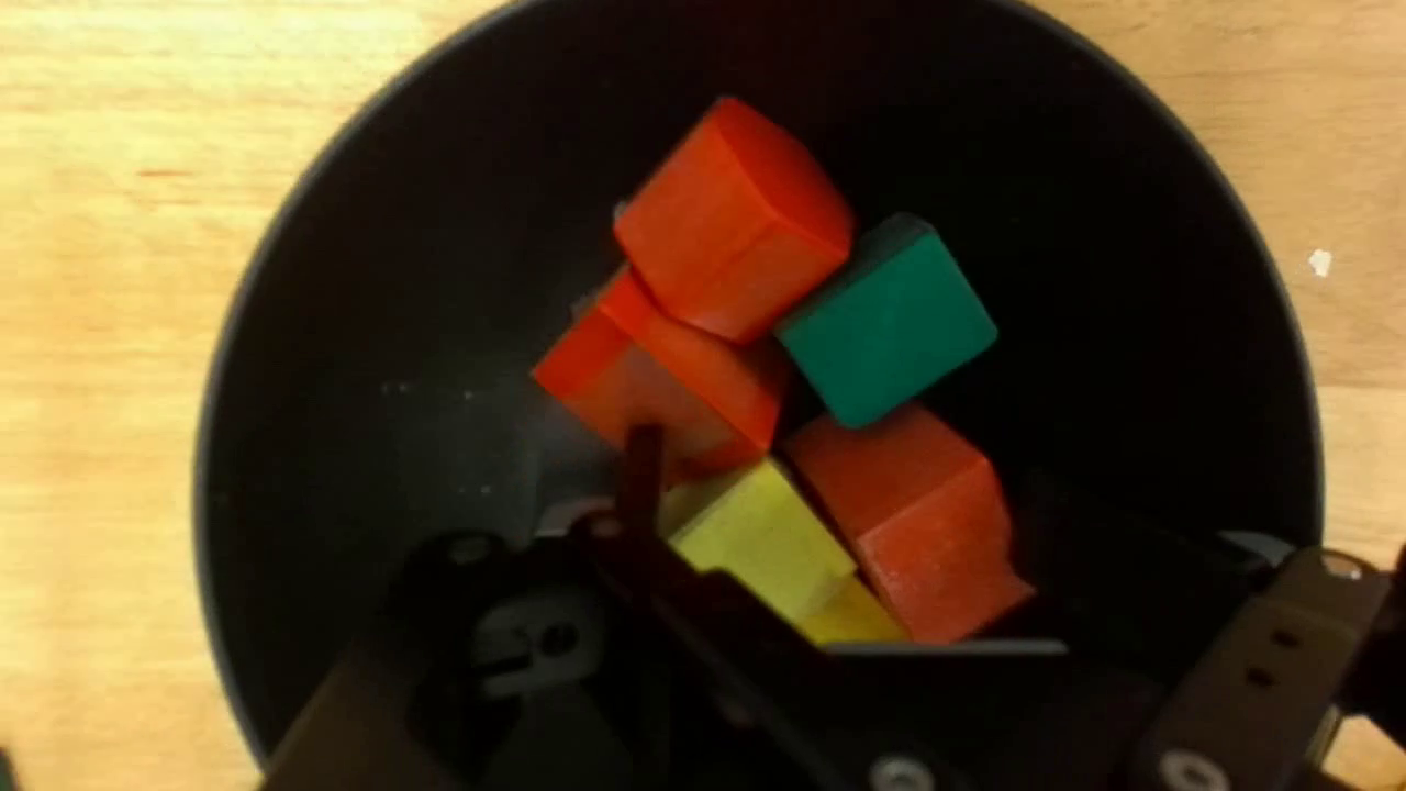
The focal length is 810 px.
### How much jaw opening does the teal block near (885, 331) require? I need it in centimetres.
3.3 cm.

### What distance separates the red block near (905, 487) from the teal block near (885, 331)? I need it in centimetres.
2.9 cm.

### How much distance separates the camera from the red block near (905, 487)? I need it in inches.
5.9 in.

